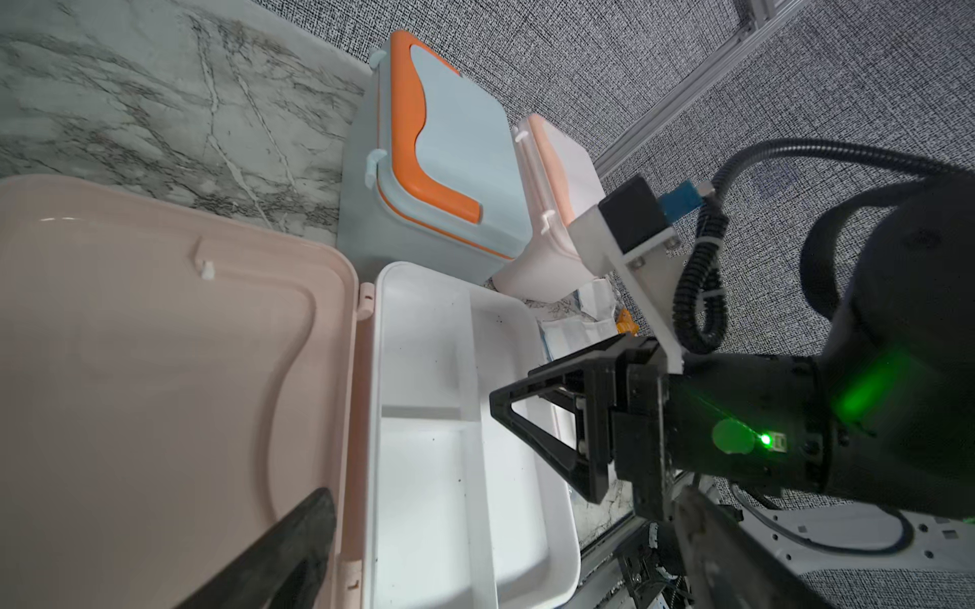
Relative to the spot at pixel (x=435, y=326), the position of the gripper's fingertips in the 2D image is lower.
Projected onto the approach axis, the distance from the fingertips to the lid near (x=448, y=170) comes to 24 centimetres.
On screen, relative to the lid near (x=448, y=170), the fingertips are lower.
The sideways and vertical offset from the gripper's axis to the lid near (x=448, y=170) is 4 centimetres to the left and 6 centimetres up.
